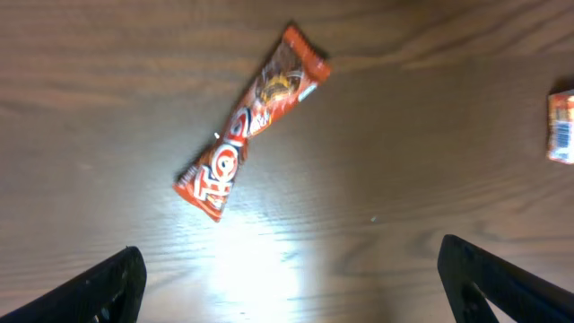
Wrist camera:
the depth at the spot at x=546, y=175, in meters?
It's about 0.333 m away.
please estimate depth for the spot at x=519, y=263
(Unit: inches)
Somewhere near 14.3 in.
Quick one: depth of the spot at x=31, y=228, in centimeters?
The camera is 26.6 cm from the spot at x=31, y=228.
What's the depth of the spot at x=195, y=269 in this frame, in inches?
Looks like 11.9 in.
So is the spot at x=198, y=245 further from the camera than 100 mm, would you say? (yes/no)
Yes.
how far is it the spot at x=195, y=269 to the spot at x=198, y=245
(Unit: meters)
Estimated: 0.029 m.
